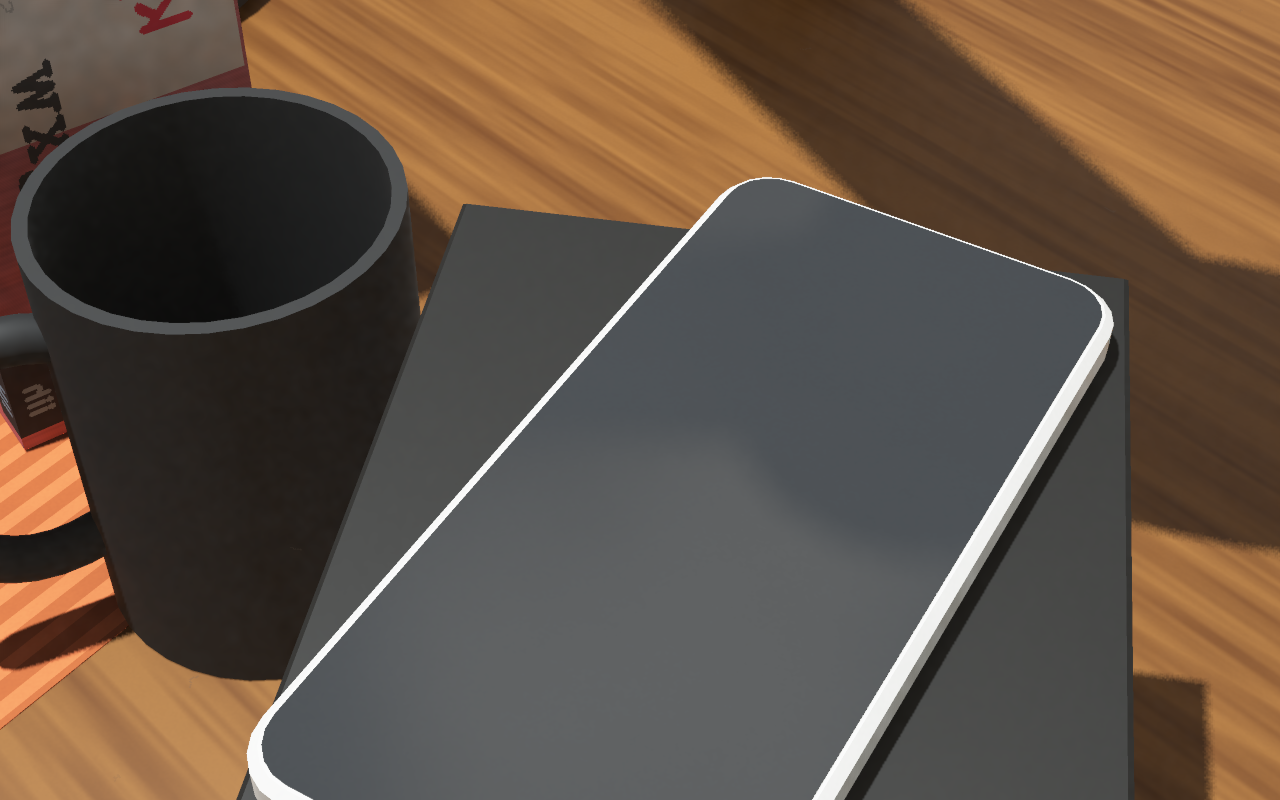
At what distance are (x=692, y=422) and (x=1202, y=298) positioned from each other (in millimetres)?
255

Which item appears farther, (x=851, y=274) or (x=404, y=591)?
(x=851, y=274)

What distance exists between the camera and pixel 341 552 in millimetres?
278

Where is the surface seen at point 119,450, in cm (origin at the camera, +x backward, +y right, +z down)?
(-36.5, -9.9, 1.0)

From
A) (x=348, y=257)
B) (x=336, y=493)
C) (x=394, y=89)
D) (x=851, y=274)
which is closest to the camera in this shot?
(x=851, y=274)

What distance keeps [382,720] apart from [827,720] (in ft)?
0.188

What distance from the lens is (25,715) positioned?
402mm

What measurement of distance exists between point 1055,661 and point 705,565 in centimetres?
5.0

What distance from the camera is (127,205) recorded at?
0.396 metres

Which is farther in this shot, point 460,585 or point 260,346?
point 260,346

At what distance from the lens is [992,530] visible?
27.3 cm

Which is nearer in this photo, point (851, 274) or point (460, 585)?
point (460, 585)

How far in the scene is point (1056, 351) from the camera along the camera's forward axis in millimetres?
297

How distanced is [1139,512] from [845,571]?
199 millimetres

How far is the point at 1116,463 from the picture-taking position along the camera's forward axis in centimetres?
29.1

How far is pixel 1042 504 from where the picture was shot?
11.23 inches

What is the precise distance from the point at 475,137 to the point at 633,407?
0.893ft

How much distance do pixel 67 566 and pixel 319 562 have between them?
56 millimetres

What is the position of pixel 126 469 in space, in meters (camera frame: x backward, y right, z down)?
(-0.369, -0.099, 0.013)

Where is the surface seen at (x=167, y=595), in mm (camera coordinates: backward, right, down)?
(-394, -97, 40)

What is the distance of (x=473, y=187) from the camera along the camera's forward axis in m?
0.529

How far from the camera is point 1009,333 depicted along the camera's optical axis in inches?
11.81

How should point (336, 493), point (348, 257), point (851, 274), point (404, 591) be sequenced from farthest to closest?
point (348, 257)
point (336, 493)
point (851, 274)
point (404, 591)
